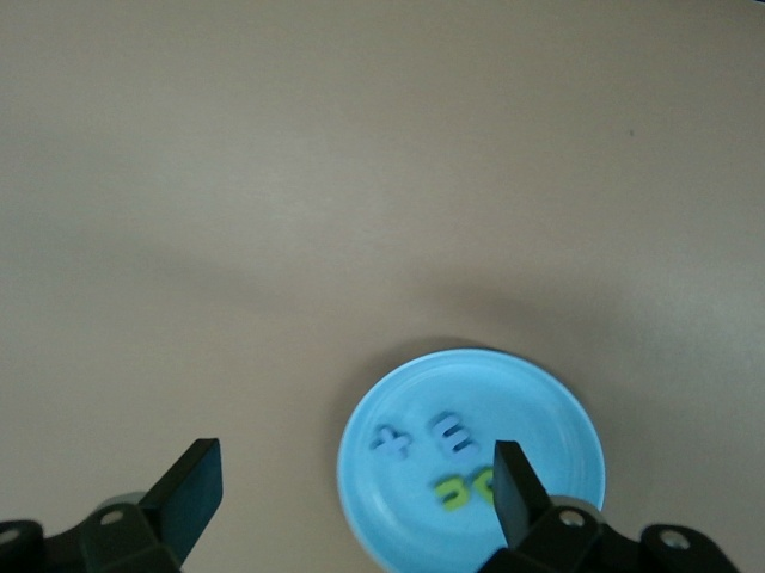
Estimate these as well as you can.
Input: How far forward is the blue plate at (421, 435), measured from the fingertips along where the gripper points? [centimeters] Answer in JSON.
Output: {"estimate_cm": 20.3}
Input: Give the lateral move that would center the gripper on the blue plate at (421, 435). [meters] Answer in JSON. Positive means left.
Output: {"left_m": -0.038}
